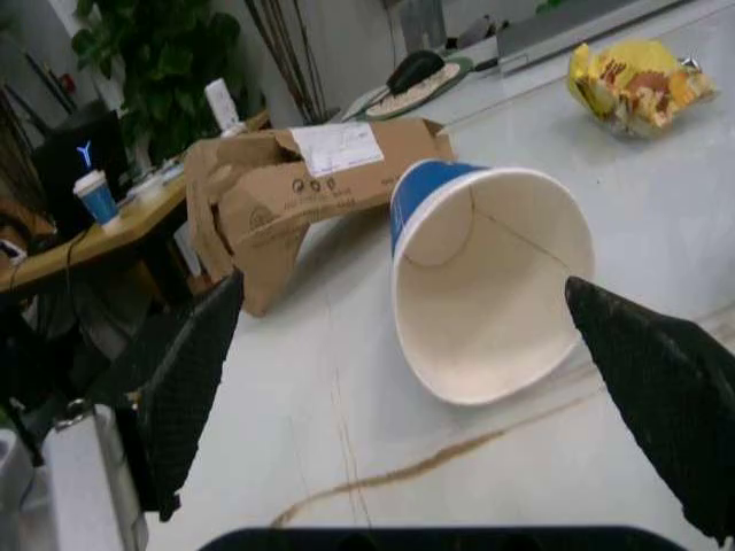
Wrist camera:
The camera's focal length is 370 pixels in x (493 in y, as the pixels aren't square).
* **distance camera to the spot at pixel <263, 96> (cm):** 280.5
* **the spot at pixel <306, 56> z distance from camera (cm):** 249.1
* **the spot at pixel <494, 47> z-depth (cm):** 65.7
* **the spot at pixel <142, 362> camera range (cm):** 8.0
